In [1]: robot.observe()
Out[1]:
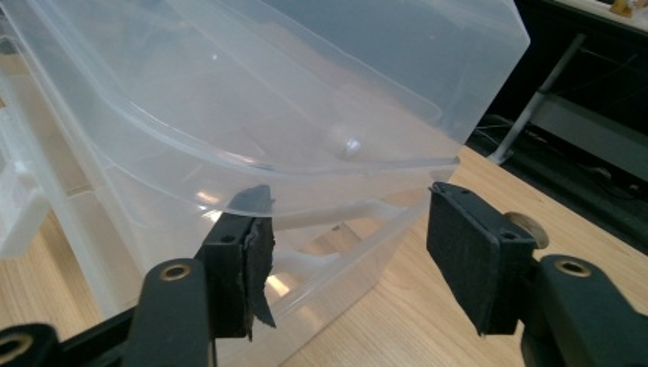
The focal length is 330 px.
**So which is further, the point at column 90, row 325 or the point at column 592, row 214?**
The point at column 592, row 214

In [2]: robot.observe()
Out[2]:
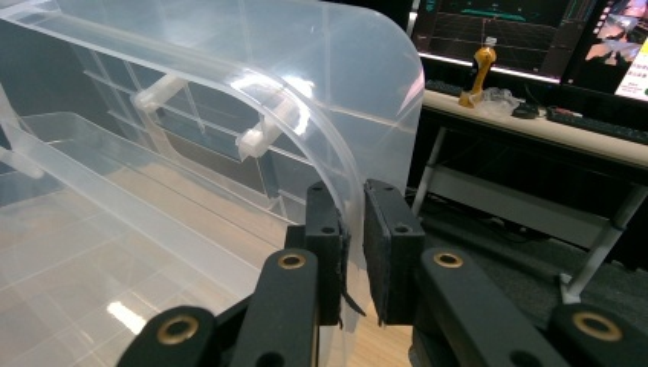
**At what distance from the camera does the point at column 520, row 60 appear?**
4.1 feet

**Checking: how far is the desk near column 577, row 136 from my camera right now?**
3.1 feet

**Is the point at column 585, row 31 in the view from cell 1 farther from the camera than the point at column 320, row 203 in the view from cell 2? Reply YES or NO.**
YES

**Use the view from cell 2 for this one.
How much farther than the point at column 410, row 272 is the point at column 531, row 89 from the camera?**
3.9 feet

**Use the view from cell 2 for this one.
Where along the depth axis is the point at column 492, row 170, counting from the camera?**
5.4 feet

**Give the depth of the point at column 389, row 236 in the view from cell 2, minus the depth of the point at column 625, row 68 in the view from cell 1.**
-4.1 feet

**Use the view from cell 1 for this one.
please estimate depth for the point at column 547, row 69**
5.2 feet

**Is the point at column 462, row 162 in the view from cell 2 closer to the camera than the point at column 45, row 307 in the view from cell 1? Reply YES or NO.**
NO

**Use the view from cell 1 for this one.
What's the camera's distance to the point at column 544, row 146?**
5.9 feet

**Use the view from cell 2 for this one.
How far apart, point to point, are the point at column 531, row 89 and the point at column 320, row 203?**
4.8 feet

